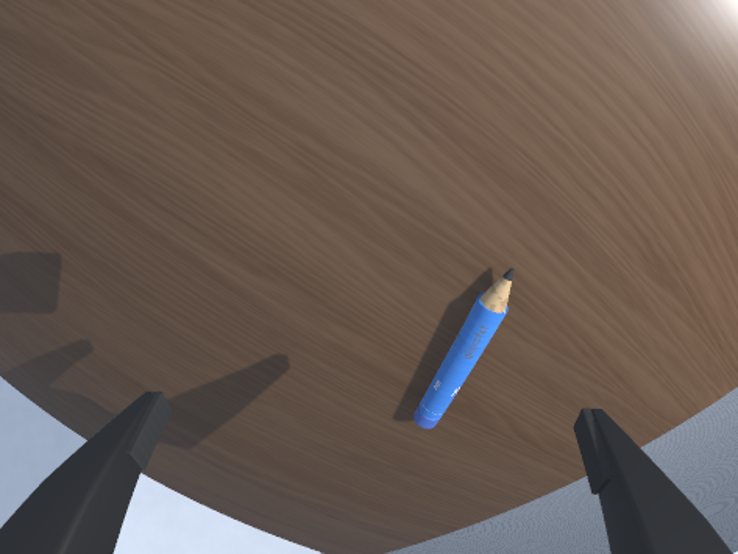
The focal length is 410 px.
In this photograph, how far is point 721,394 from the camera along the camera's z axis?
0.176 metres

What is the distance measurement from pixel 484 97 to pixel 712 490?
2385mm

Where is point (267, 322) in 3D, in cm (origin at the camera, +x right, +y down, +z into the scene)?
(-5.0, 2.2, 19.7)

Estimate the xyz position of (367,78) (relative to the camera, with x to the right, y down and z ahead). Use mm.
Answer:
(-2, -66, 126)

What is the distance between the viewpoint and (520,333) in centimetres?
17.6

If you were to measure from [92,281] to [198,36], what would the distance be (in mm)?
155

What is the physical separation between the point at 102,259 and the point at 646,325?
11.10 inches

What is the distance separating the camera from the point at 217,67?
0.426 feet

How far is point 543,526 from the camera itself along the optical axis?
1.642 metres

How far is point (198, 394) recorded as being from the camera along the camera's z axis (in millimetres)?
246

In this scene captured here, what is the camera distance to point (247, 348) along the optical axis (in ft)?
0.693

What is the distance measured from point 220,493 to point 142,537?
0.213 m

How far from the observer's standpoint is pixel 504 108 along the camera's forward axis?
123 mm

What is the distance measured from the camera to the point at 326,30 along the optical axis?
118mm

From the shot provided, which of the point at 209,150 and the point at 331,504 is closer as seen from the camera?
the point at 209,150
